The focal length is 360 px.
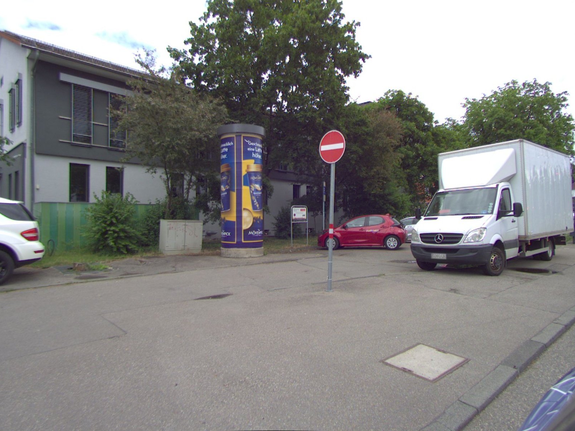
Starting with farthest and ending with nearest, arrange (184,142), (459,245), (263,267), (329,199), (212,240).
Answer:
1. (329,199)
2. (212,240)
3. (184,142)
4. (263,267)
5. (459,245)

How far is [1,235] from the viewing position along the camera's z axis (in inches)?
277

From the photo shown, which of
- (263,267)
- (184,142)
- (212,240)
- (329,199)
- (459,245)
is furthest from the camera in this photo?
(329,199)

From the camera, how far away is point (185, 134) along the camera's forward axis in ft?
36.0

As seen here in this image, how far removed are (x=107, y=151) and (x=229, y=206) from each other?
26.3 ft

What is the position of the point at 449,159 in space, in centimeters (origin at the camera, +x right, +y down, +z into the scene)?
(488, -164, 1093)

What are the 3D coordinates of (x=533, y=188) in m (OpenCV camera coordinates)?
(6.62, -0.70, 9.84)

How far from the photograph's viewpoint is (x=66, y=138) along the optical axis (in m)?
14.6

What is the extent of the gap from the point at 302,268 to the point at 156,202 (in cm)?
772

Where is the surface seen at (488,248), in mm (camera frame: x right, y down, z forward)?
(4632, 726, 8389)

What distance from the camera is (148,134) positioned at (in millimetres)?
11137

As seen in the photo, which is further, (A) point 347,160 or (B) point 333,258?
(A) point 347,160

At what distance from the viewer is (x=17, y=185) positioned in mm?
14833

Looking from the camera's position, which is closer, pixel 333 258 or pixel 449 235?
pixel 449 235

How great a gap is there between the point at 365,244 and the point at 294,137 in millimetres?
5436

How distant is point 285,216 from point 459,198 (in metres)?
10.7

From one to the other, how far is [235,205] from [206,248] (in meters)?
3.35

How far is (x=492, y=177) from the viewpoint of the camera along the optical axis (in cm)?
947

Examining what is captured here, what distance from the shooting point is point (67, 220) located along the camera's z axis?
40.6ft

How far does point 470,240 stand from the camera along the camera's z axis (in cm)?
845

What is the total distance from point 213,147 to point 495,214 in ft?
29.4

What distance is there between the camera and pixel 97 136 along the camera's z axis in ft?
51.0

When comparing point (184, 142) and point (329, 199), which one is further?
point (329, 199)
